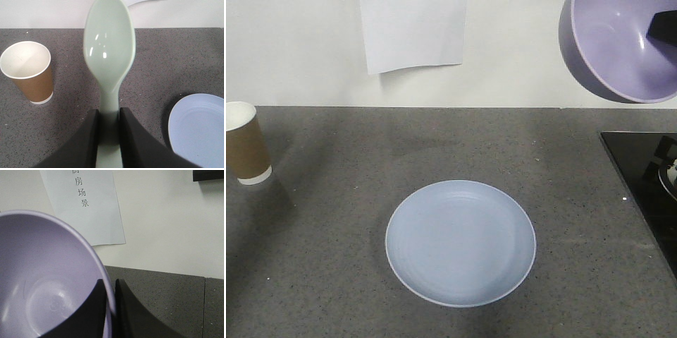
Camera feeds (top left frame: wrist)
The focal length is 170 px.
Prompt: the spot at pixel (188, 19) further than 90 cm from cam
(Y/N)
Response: N

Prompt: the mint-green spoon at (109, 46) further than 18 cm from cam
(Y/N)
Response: N

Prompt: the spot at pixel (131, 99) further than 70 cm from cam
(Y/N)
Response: N

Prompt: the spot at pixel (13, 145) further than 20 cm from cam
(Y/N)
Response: Y

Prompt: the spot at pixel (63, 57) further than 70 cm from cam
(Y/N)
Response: N

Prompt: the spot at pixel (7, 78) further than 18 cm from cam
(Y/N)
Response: Y

